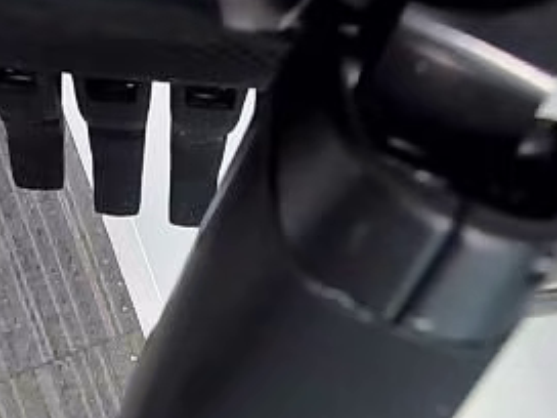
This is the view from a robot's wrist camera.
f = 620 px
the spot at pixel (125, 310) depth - 626 millimeters
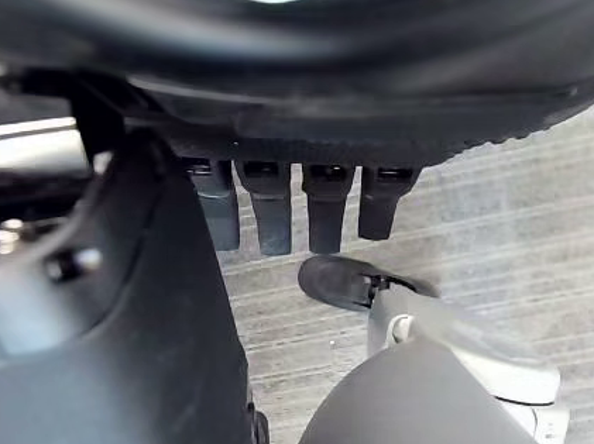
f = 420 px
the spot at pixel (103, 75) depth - 57 millimeters
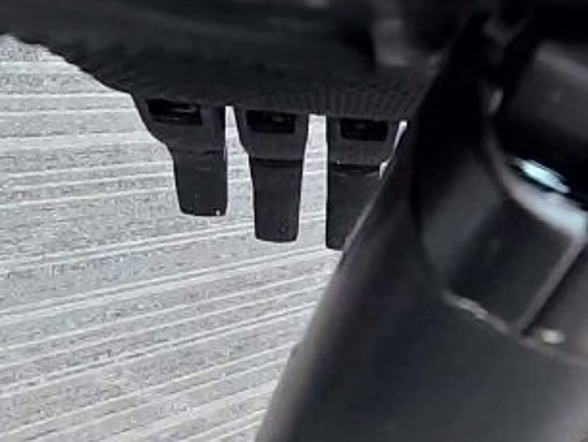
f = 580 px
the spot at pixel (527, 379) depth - 52 millimeters
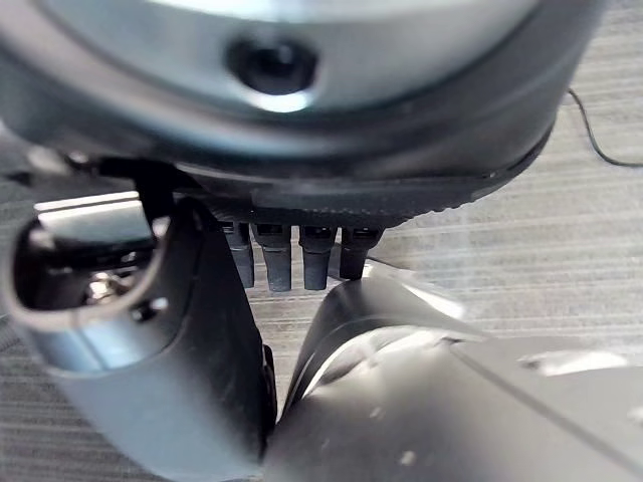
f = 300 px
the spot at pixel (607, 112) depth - 474 millimeters
